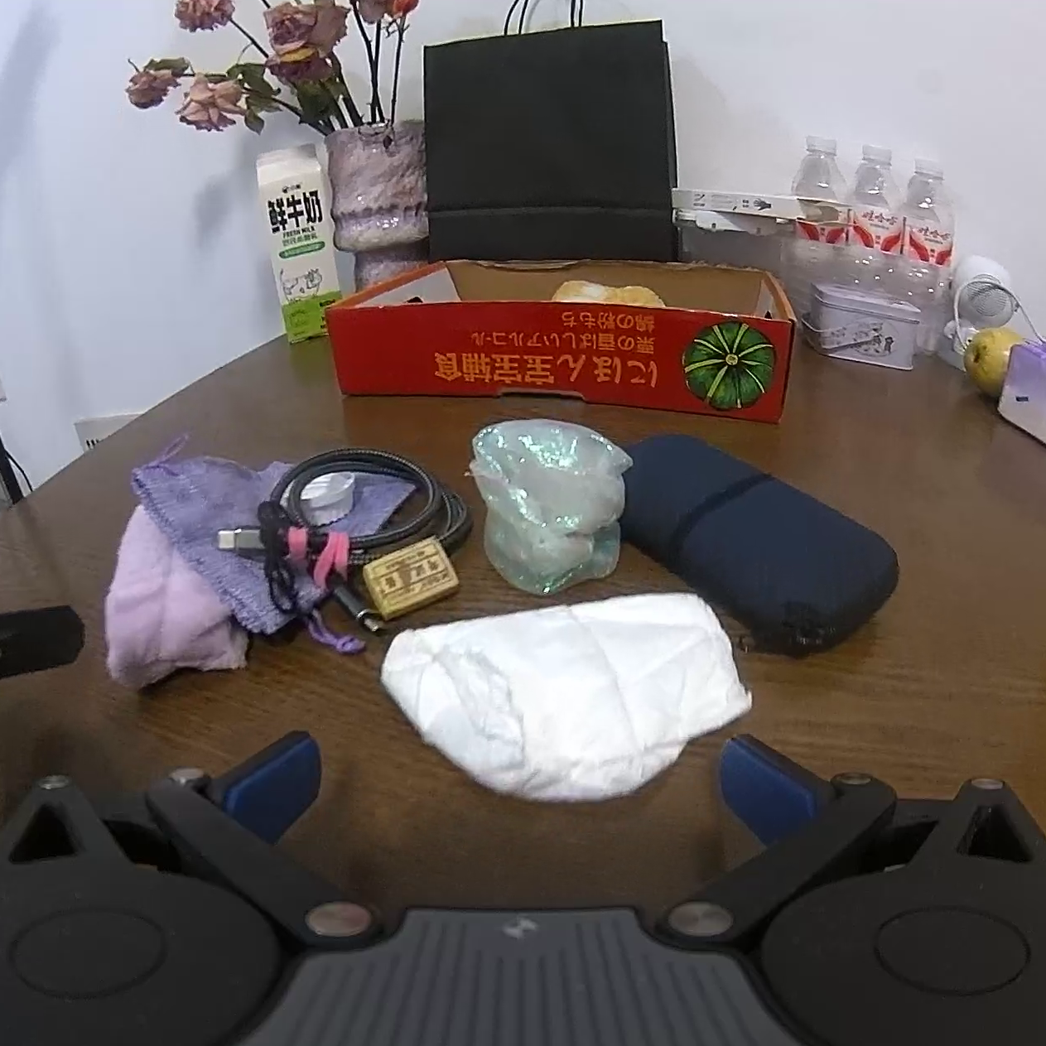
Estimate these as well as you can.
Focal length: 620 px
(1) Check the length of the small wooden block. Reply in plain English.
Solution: The longest side of the small wooden block is approximately 3cm.
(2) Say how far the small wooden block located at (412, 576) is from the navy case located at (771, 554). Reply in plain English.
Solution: The 3D distance between the small wooden block located at (412, 576) and the navy case located at (771, 554) comes to 13cm.
